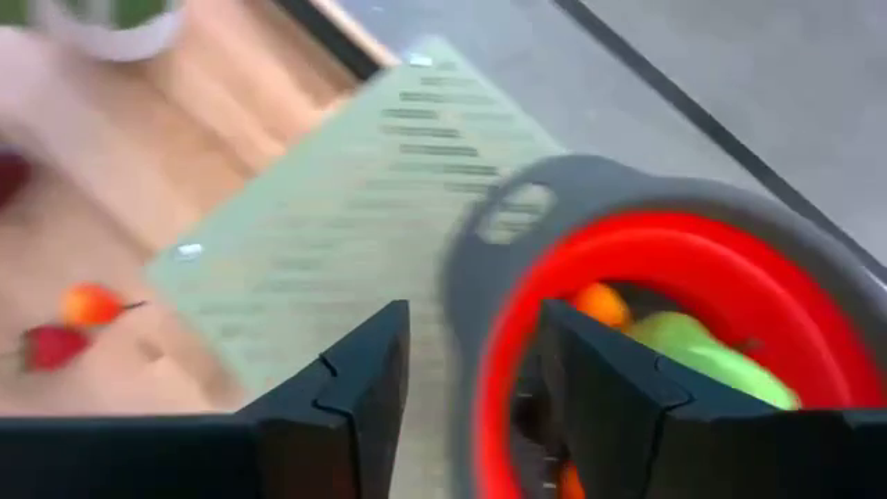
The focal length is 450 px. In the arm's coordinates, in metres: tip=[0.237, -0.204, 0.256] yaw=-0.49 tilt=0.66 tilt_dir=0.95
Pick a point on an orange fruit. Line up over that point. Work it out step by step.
Orange fruit: at (599, 302)
Where the gripper would land: (456, 343)
Error right in the image ≈ 0.078 m
Error up in the image ≈ 0.024 m
Image right, in the arm's axes = (cos(yaw), sin(yaw)) = (cos(-0.49), sin(-0.49)) = (0.882, -0.471)
Image up, in the arm's axes = (-sin(yaw), cos(yaw)) = (0.471, 0.882)
Move = error right × image right + error up × image up = 0.078 × (0.882, -0.471) + 0.024 × (0.471, 0.882) = (0.080, -0.016) m
New position = tip + move = (0.237, -0.204) + (0.080, -0.016) = (0.317, -0.220) m
Distance to move = √(0.080² + (-0.016)²) = 0.082 m
Lined up before moving (within 0.02 m)? 0.082 ≥ 0.02, so no
